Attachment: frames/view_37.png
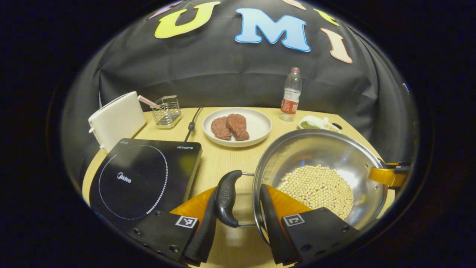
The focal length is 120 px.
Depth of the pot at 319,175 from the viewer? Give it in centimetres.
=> 20.1 cm
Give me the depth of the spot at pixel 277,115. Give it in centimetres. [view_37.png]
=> 47.0 cm
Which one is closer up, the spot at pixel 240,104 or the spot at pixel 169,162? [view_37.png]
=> the spot at pixel 169,162
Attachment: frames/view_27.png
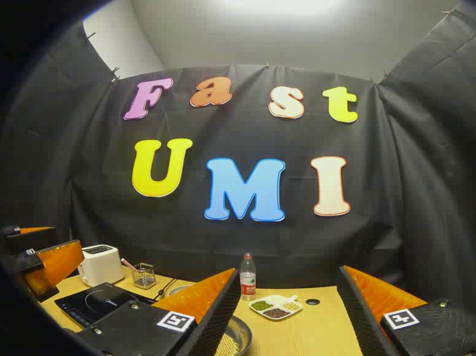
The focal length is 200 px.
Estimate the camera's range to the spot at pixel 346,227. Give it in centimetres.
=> 70.6 cm
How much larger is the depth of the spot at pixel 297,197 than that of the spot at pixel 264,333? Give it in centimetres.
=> 40.3 cm
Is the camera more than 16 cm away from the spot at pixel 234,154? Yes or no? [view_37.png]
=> yes
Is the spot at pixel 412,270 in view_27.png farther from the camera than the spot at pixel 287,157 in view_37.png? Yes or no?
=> yes
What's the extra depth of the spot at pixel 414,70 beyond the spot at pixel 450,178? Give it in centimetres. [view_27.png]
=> 13.1 cm
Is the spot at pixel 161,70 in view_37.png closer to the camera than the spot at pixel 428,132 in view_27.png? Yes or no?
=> yes
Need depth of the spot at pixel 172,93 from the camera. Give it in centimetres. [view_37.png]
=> 47.9 cm
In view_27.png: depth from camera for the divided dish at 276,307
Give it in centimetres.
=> 52.1 cm
